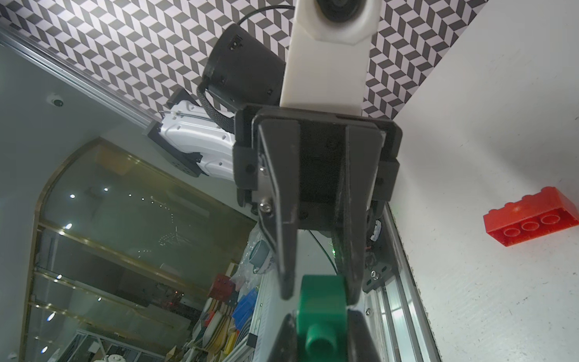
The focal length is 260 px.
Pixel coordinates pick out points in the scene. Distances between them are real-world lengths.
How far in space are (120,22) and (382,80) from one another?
582 millimetres

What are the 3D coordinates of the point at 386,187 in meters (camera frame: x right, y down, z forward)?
(0.058, 0.004, 0.149)

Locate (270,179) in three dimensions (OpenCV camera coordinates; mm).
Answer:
(-8, -1, 119)

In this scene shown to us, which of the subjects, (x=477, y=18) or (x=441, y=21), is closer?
(x=477, y=18)

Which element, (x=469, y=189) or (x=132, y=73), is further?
(x=132, y=73)

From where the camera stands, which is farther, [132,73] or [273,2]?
[132,73]

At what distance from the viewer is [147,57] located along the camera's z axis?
0.600m

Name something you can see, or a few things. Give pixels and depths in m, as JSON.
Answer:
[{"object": "red brick", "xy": [532, 221], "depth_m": 0.208}]

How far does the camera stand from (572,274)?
0.597 feet

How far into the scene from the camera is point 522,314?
0.657 feet

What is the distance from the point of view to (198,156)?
0.389m

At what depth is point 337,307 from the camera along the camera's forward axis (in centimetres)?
7.7

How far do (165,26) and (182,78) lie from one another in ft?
0.330

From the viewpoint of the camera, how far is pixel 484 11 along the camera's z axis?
0.448 meters

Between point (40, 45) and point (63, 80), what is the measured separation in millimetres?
74

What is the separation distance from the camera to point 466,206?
291mm

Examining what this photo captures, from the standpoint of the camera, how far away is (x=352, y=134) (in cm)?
12.5

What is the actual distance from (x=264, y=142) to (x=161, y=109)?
2.114 feet
